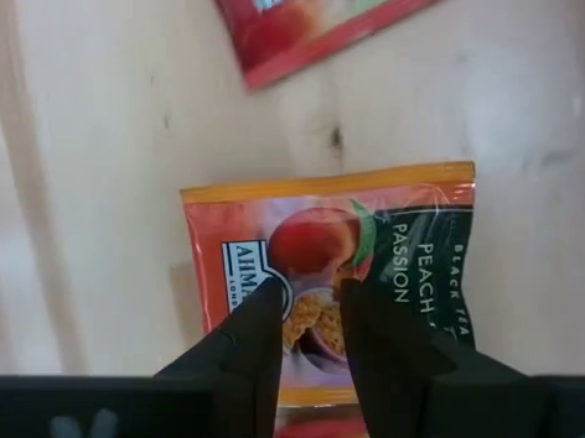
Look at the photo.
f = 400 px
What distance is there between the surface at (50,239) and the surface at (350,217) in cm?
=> 9.1 cm
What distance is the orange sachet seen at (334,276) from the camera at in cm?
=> 10.5 cm
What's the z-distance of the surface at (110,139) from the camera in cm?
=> 11.5 cm
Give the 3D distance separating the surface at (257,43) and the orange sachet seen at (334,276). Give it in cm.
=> 6.4 cm
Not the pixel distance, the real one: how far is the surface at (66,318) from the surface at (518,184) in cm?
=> 13.4 cm
